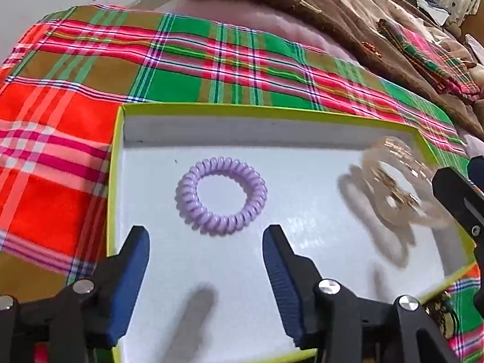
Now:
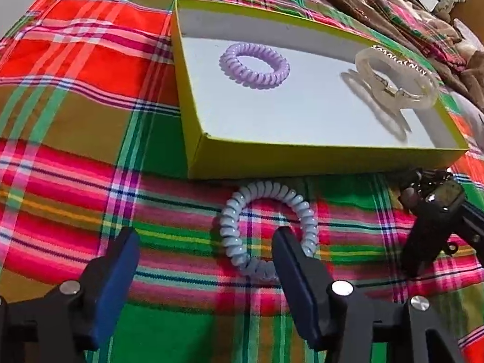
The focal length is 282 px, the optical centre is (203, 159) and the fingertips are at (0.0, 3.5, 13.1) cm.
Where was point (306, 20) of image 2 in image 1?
[301, 103]
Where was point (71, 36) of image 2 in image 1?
[7, 156]
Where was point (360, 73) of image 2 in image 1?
[364, 171]
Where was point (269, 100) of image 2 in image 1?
[233, 249]
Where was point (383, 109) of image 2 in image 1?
[385, 224]
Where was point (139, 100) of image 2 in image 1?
[75, 260]
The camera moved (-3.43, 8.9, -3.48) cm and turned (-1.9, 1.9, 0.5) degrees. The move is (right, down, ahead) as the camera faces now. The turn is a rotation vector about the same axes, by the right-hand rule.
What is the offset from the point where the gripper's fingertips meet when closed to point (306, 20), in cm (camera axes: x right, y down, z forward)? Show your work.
In image 1: (301, 103)
Lens distortion: too large to triangulate
Estimated depth: about 23.0 cm
Right of the camera: about 9.7 cm
Down from the camera: about -13.0 cm
Offset = (right, down, depth) - fingertips = (9.7, -13.0, 23.0) - (0.0, 3.5, 13.1) = (9.7, -16.5, 9.9) cm
Would the fingertips close on that exact spot? no
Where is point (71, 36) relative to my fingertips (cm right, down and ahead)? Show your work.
In image 1: (7, 156)
Lens distortion: too large to triangulate
Estimated depth: about 18.7 cm
Right of the camera: about -10.3 cm
Down from the camera: about -9.5 cm
Offset = (right, down, depth) - fingertips = (-10.3, -9.5, 18.7) - (0.0, 3.5, 13.1) = (-10.3, -13.0, 5.6) cm
Would the fingertips close on that exact spot? no
